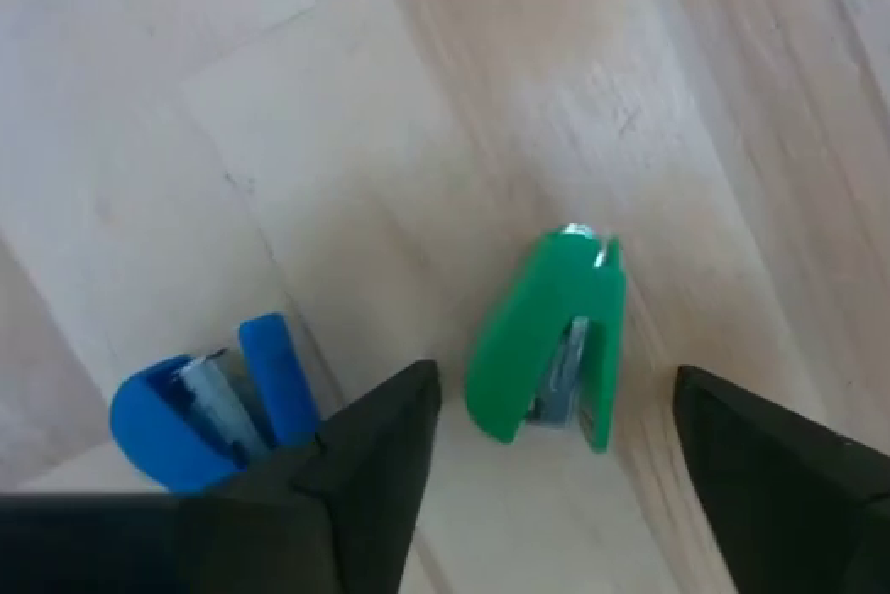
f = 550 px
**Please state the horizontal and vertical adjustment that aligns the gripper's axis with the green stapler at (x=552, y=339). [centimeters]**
left: 0.3cm / up: 1.8cm

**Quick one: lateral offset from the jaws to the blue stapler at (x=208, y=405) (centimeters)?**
left: 6.0cm

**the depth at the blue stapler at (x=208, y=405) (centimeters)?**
9.1cm

